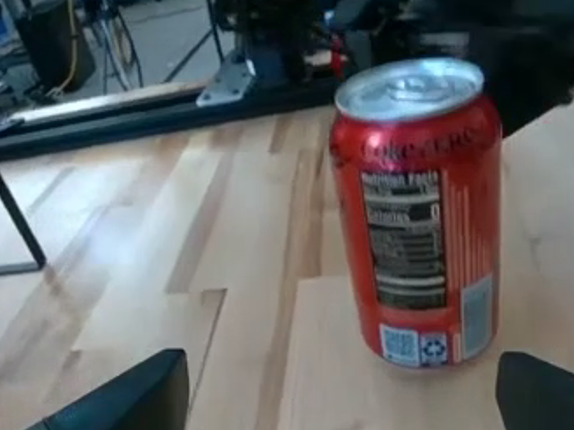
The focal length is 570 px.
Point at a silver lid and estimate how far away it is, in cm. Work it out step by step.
Pixel: (417, 88)
Opposite edges: (337, 102), (483, 77)
Size in pixels = √((483 − 337)² + (102 − 77)²) = 148 px
Real size ≈ 5.3 cm
Distance from the camera = focal length × real size ÷ size in pixels = 570 × 5.3 ÷ 148 = 20.4 cm
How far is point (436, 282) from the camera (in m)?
0.22
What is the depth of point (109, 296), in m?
0.37
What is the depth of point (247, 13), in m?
0.52
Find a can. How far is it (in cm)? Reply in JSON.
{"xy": [417, 123], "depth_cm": 18.8}
